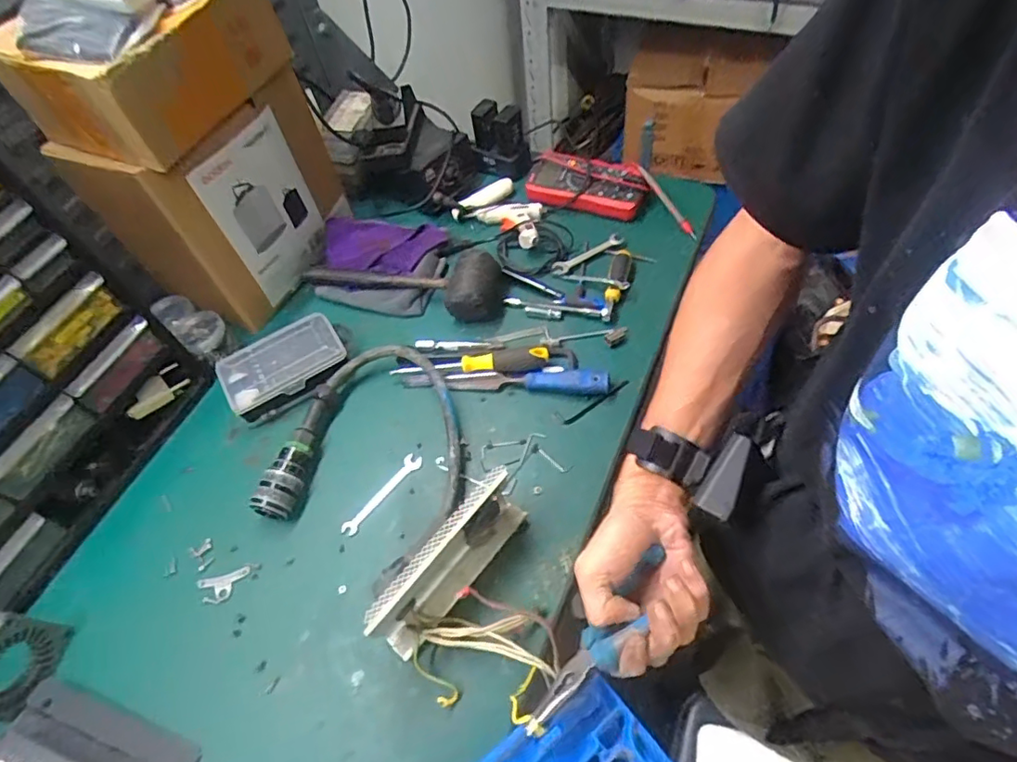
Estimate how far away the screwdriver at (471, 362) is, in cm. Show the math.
Edge pixels: (391, 371), (551, 358)
True span across the line of sight: about 21.6 cm
Span in pixels = sqrt((551 - 391)^2 + (371 - 358)^2) = 161 px
Focal length: about 560 px
Distance from the camera = focal length * true span / span in pixels = 560 * 21.6 / 161 = 75.1 cm
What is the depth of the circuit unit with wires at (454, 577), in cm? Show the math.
Edge pixels: (506, 468), (363, 634)
True span across the line of sight: about 21.9 cm
Span in pixels = sqrt((506 - 363)^2 + (634 - 468)^2) = 219 px
Distance from the camera = focal length * true span / span in pixels = 560 * 21.9 / 219 = 56.0 cm
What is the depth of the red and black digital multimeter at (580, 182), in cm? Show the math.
Edge pixels: (530, 171), (646, 196)
True span across the line of sight: about 19.1 cm
Span in pixels = sqrt((646 - 530)^2 + (196 - 171)^2) = 119 px
Distance from the camera = focal length * true span / span in pixels = 560 * 19.1 / 119 = 89.9 cm
